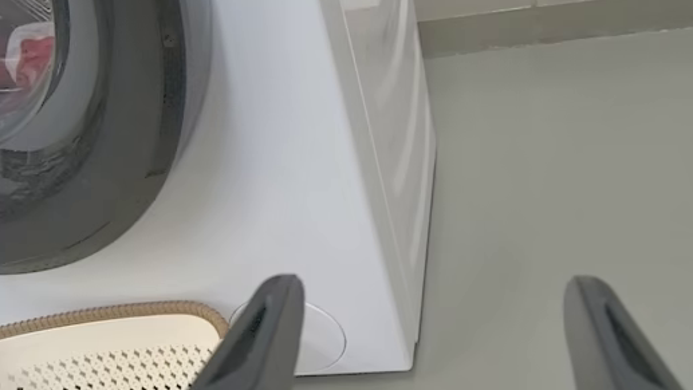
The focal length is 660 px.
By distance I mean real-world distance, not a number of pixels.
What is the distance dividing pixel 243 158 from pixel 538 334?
0.355m

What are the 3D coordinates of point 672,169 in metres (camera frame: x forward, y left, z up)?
(0.828, -0.422, 0.034)

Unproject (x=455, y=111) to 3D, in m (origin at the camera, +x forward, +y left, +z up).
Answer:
(1.081, -0.174, 0.135)

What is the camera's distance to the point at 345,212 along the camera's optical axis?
1.706 ft

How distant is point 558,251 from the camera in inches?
29.59

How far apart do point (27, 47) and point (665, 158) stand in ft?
2.439

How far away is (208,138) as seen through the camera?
0.501m

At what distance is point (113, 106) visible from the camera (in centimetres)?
44.3

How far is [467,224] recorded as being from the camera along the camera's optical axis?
0.828 metres

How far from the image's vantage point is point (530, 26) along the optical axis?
1208mm

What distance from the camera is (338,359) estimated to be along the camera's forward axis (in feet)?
2.069

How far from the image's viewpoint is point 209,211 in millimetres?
542

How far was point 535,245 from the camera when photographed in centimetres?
76.8

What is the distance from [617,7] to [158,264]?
0.953 m

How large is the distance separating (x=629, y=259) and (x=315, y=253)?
381 millimetres

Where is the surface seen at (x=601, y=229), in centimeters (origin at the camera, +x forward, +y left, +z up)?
(76.7, -30.3, -4.2)
